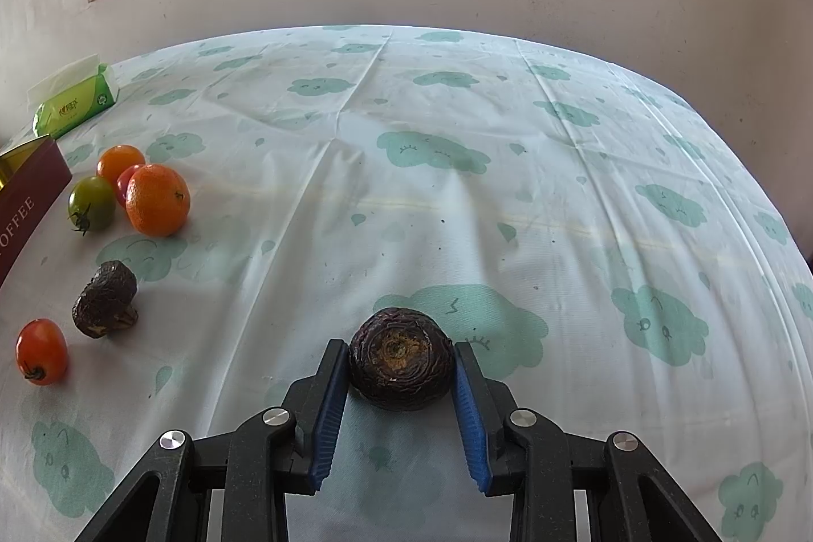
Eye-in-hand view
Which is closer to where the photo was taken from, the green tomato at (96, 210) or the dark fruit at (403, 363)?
It looks like the dark fruit is nearer.
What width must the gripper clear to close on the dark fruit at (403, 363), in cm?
3.3 cm
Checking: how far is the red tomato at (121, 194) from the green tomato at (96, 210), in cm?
Roughly 2.0 cm in a straight line.
